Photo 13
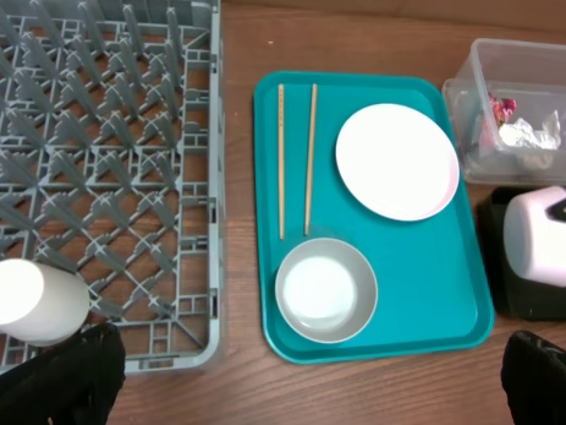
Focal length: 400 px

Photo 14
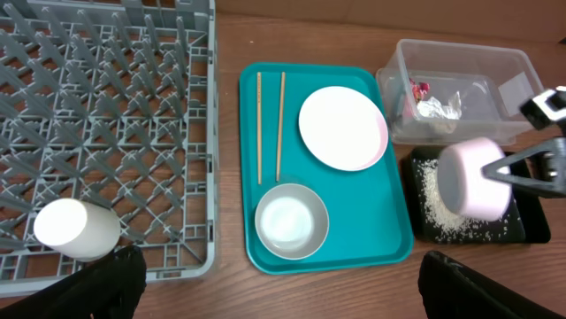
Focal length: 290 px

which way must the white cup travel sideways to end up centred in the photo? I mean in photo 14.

right

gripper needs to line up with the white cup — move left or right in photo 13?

left

